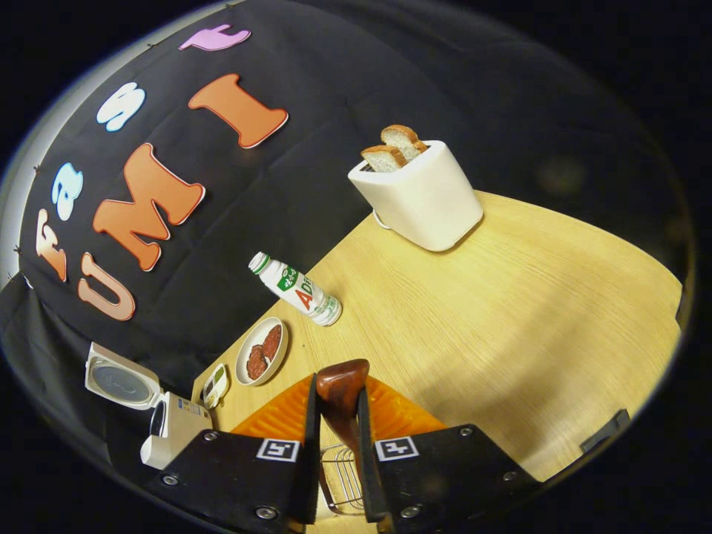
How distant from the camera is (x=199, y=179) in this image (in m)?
0.48

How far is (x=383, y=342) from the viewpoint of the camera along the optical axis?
1.033 feet

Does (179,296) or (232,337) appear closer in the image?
(179,296)

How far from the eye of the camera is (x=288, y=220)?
2.053 feet

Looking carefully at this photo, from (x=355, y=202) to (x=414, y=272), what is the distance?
382 millimetres

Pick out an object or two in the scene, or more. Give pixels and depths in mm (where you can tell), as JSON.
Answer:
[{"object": "white toaster", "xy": [420, 194], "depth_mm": 269}, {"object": "wooden spoon", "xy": [341, 386], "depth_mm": 112}, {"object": "small drink bottle", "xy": [297, 289], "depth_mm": 364}, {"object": "wire chopstick holder", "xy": [340, 467]}, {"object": "desk", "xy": [525, 311], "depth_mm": 204}]

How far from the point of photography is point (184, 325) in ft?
2.19

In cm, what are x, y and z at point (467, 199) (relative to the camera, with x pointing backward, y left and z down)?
(-28.9, -15.6, -10.6)

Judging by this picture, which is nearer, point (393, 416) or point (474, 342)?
point (393, 416)

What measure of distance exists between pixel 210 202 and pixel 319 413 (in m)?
0.63

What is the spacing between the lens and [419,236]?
33.8 cm

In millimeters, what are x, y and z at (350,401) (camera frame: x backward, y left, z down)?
(-113, 1, 86)

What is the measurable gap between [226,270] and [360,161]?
534 mm

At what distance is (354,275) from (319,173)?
34.2 centimetres

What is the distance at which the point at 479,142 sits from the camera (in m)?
0.58

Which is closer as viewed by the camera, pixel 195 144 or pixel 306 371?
pixel 306 371

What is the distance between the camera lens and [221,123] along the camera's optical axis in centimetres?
42.7

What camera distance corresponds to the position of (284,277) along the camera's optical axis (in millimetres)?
351
